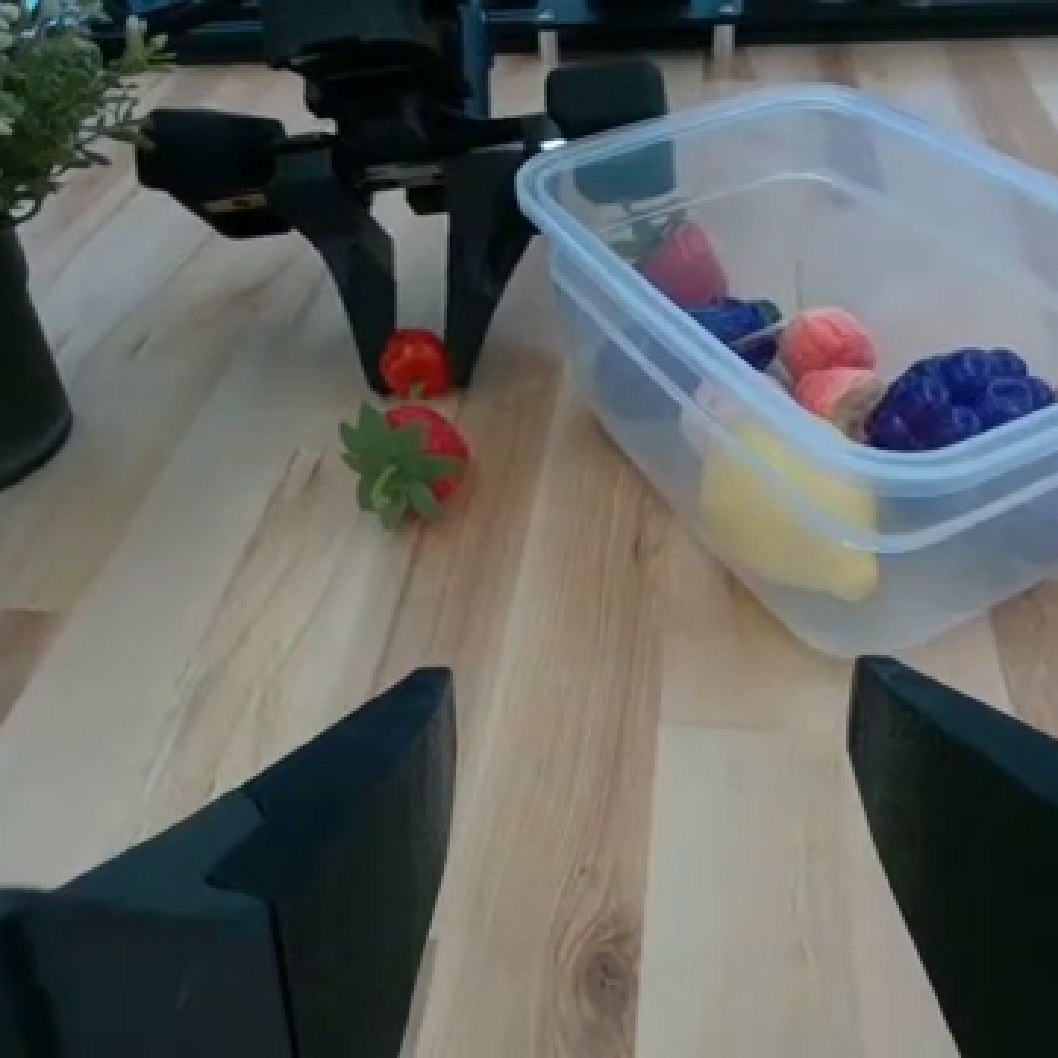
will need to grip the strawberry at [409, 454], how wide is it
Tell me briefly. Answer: Close to 36 mm.
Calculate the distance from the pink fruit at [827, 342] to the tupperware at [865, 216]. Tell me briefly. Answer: Straight line: 44 mm.
